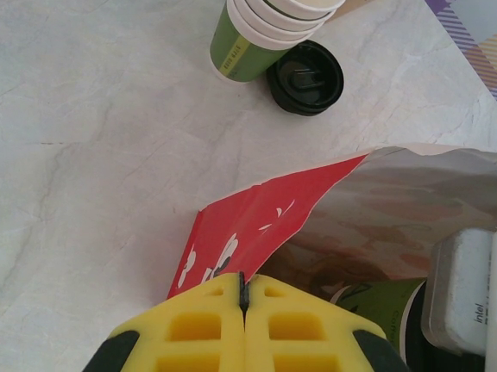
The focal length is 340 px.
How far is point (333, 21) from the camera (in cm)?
47.0
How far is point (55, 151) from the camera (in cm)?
30.6
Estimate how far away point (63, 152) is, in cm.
30.8
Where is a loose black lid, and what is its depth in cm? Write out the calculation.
Pixel: (306, 79)
Edges: (277, 104), (335, 57)
Size in pixels = √((335 − 277)² + (104 − 57)²) = 75 px
Actual size ≈ 9.2 cm
Depth = focal length × actual size / size in pixels = 340 × 9.2 / 75 = 41.7 cm
